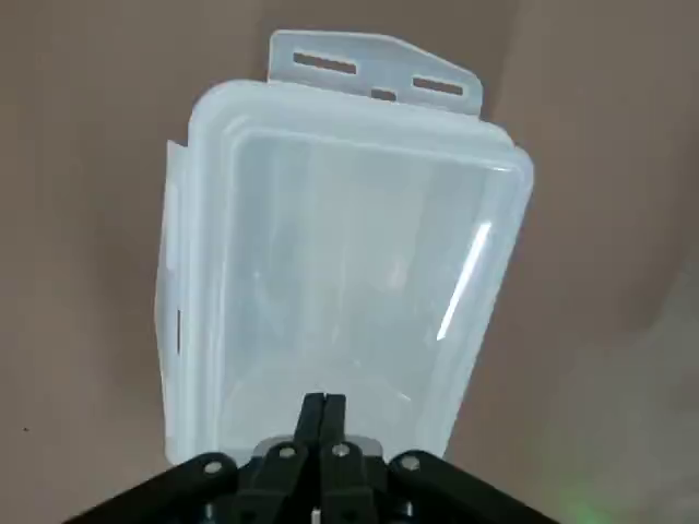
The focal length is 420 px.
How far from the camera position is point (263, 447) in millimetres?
249

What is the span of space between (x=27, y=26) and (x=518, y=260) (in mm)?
376

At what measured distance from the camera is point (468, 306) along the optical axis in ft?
0.831

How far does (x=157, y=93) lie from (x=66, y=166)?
0.086 meters

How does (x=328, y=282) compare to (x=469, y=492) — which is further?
(x=328, y=282)

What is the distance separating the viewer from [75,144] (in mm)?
290

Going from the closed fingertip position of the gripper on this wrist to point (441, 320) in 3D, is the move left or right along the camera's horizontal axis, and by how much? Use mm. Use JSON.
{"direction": "right", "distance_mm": 71}

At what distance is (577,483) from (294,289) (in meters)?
0.391

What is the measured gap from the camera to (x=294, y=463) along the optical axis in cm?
10.5

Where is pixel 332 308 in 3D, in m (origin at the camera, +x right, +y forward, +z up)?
(-0.014, 0.320, -0.034)

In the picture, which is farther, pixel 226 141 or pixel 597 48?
pixel 597 48

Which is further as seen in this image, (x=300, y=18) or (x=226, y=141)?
(x=300, y=18)

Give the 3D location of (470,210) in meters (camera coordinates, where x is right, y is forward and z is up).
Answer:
(0.071, 0.253, 0.032)

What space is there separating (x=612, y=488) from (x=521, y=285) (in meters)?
0.293

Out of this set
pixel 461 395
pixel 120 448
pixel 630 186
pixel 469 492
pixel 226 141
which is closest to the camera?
pixel 469 492

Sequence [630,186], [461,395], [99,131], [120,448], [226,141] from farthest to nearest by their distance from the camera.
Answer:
[120,448] > [630,186] > [99,131] > [461,395] > [226,141]

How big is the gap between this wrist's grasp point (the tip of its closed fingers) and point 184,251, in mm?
104

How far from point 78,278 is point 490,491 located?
34.2 centimetres

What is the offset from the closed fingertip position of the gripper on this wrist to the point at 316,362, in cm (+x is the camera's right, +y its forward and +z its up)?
(-1.8, 17.3, -2.3)

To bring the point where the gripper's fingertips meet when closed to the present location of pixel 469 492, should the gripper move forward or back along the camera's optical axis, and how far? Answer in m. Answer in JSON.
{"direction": "back", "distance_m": 0.066}

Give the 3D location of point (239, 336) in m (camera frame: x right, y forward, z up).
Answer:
(-0.080, 0.303, -0.052)

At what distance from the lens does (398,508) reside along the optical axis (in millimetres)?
100

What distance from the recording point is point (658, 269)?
1.171ft

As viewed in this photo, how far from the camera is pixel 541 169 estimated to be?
1.039 ft

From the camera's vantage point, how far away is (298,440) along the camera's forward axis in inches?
4.64

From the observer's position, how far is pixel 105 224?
31.3 cm

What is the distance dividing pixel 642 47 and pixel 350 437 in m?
0.351
